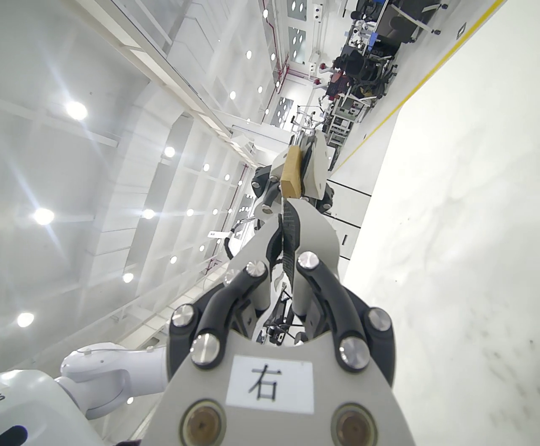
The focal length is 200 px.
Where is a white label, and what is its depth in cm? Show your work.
Location: (259, 383)
Opposite edges: (229, 380), (313, 388)
Size in the image = sqrt((313 - 229)**2 + (388 - 380)**2) = 84 px
True size ~ 2.2 cm
Depth = focal length * true size / size in the image = 200 * 2.2 / 84 = 5.2 cm
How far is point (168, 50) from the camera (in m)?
3.441
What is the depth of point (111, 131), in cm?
315.6
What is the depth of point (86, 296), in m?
3.376
